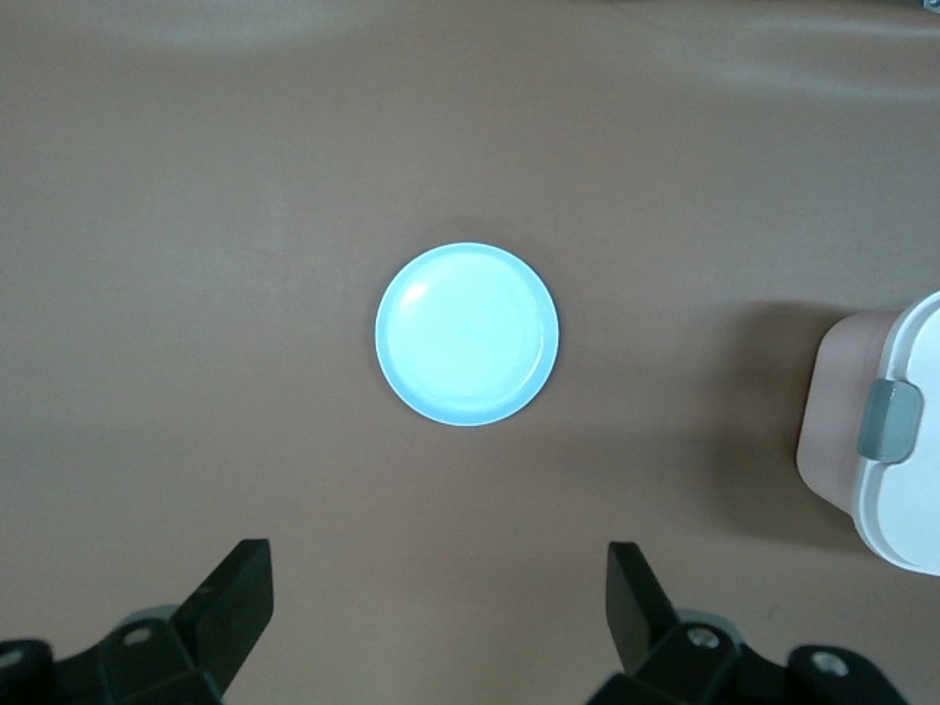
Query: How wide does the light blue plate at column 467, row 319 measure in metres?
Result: roughly 0.186 m
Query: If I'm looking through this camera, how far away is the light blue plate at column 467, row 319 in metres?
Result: roughly 0.589 m
